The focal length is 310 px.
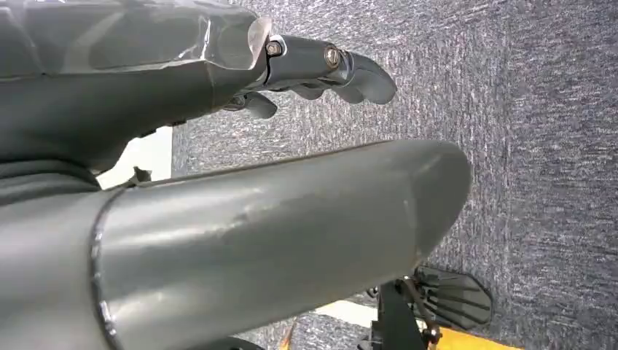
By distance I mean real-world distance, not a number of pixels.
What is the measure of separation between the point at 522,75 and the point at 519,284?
0.336 m

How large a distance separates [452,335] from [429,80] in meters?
0.463

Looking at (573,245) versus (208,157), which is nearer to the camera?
(573,245)

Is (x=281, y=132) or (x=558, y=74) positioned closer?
(x=558, y=74)

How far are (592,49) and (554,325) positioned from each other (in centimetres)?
41.3

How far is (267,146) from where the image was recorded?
0.843 meters

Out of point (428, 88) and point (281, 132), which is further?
point (281, 132)

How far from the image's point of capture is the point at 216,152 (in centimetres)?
97.7

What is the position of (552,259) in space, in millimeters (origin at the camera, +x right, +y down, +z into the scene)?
(362, 126, 470)

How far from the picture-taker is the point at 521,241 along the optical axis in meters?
0.494

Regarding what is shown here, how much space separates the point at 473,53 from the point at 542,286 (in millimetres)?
398

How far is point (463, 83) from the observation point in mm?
551

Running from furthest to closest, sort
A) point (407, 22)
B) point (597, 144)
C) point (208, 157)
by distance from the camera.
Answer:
point (208, 157), point (407, 22), point (597, 144)

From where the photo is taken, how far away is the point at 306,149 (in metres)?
0.763

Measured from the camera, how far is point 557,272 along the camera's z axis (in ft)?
1.529

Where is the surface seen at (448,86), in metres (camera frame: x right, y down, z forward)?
(0.244, -0.165, 0.566)

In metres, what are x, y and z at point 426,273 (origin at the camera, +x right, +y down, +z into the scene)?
(0.207, 0.177, 0.573)

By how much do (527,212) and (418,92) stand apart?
28.1 centimetres

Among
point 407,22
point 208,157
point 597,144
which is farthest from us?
point 208,157

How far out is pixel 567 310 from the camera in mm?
459

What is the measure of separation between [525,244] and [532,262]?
2.9 cm

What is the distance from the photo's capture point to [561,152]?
46.6 centimetres

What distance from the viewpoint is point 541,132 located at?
48.1 centimetres
